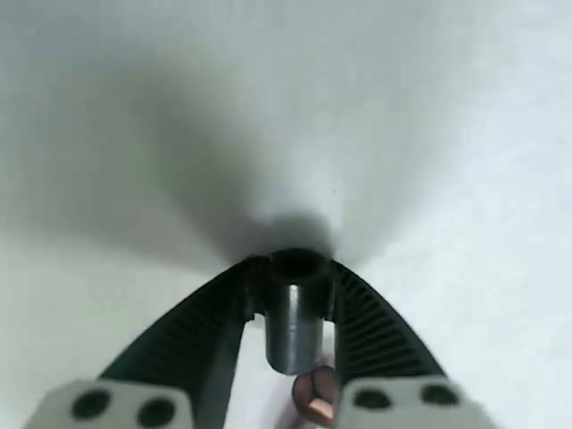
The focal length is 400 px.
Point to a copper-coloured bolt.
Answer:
(313,395)

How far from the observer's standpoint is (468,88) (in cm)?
9.9

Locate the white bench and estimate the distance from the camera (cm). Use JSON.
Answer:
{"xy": [429, 107], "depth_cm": 10.2}

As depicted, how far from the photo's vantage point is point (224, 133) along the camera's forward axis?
0.345 feet

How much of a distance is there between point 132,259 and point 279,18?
8.3 centimetres

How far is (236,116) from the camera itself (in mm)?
103

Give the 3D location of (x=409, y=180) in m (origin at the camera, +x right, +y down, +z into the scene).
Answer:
(0.033, -0.010, 0.113)

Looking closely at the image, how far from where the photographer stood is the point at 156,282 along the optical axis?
0.132m

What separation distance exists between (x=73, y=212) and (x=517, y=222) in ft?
0.428

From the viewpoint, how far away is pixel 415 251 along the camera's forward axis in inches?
4.99

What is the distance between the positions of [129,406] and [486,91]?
0.104 meters

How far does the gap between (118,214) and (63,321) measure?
53 millimetres

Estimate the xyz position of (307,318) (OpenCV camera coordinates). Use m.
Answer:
(0.004, 0.030, 0.114)

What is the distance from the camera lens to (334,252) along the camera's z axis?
0.127 meters

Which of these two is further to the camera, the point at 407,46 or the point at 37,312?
the point at 37,312

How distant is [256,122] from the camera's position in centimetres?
10.4

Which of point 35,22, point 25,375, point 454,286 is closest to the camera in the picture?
point 35,22

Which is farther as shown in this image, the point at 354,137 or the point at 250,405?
the point at 250,405

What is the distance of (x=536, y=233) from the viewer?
0.122 m
